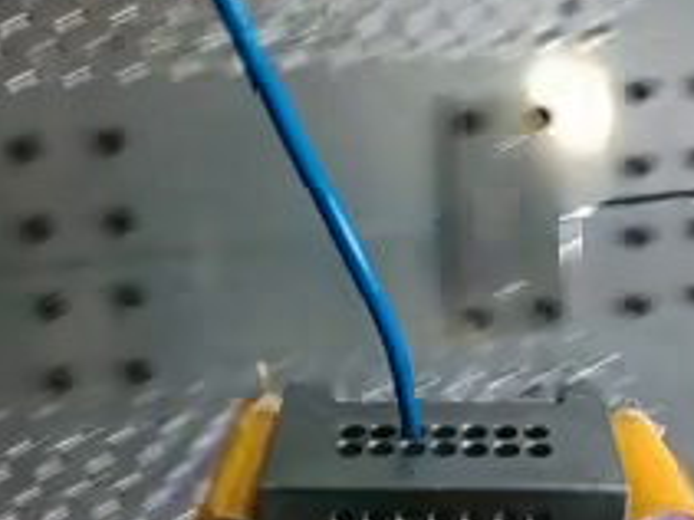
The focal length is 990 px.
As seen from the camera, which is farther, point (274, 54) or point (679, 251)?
point (679, 251)

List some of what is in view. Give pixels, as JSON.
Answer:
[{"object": "black connector", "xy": [445, 462]}, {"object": "blue cable", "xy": [310, 179]}]

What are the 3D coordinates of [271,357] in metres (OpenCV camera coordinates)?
(-0.031, 0.040, 0.413)

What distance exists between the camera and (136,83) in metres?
0.387

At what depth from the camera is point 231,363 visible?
411 mm

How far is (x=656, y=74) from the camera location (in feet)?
1.324

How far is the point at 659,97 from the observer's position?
406mm

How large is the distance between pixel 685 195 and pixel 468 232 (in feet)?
0.315

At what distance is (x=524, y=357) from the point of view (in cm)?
42.2

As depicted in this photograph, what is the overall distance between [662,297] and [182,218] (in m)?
0.206

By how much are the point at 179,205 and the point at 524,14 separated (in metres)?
0.157

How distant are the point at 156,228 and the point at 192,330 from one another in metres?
0.044

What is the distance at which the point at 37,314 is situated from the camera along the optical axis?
0.401 m

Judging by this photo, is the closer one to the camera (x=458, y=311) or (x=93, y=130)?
(x=93, y=130)

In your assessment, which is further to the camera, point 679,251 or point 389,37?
point 679,251

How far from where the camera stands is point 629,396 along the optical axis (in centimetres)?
43.1

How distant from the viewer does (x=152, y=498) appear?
1.376 feet

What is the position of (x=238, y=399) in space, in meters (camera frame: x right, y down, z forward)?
(-0.045, 0.058, 0.415)
